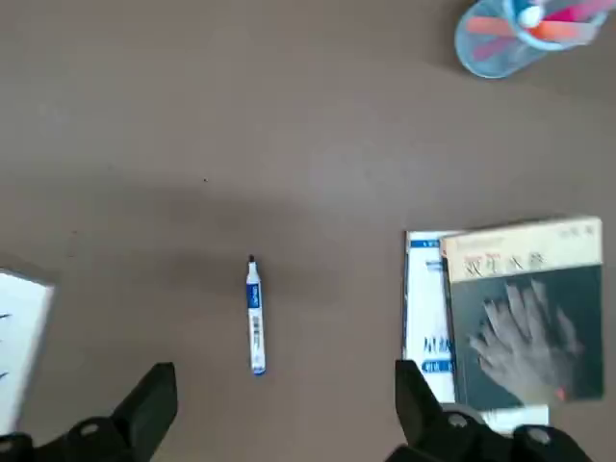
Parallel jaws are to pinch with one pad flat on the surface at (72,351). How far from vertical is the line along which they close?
Roughly 0 deg.
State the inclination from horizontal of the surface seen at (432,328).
Roughly 3 deg.
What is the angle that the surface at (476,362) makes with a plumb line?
Roughly 85 deg.
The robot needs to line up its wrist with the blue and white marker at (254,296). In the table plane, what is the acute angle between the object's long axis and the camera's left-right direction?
Roughly 89 deg.
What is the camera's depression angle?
Roughly 84 deg.
